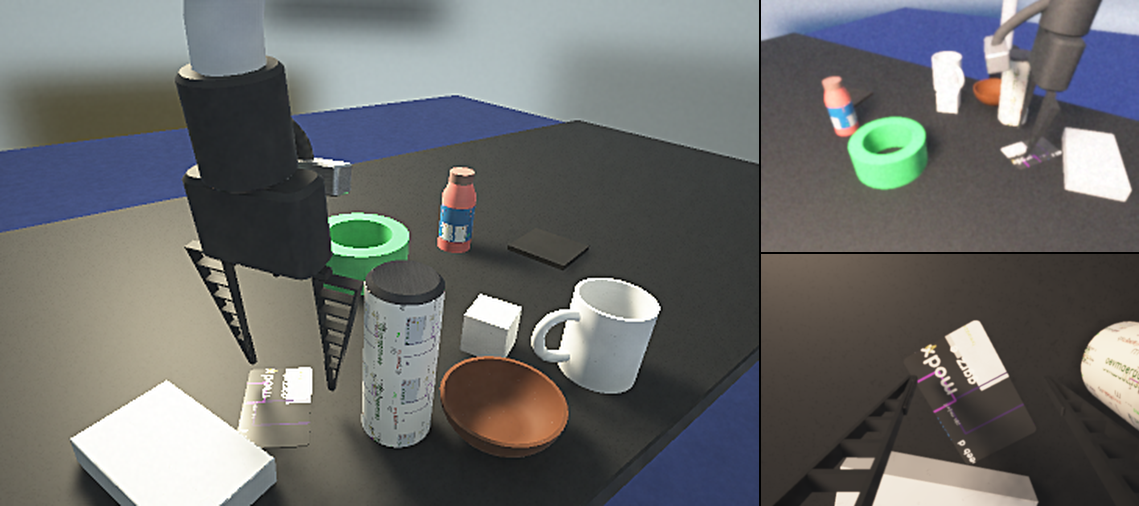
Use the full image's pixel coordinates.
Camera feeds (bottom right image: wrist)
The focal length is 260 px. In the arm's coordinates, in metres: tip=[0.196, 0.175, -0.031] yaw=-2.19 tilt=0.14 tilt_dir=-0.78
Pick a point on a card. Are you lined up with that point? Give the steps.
Card: pixel (971, 392)
Going straight down, the gripper lands at: (977, 369)
Error right in the image ≈ -0.003 m
Error up in the image ≈ -0.016 m
Image right, in the arm's axes = (cos(yaw), sin(yaw)) = (cos(-2.19), sin(-2.19)) = (-0.580, -0.814)
Image up, in the arm's axes = (-sin(yaw), cos(yaw)) = (0.814, -0.580)
Move = error right × image right + error up × image up = -0.003 × (-0.580, -0.814) + (-0.016) × (0.814, -0.580) = (-0.011, 0.012) m
Target = tip + move = (0.196, 0.175) + (-0.011, 0.012) = (0.185, 0.187) m
Distance to move = √((-0.011)² + 0.012²) = 0.016 m
Lined up (within 0.02 m)? 0.016 < 0.02, so yes
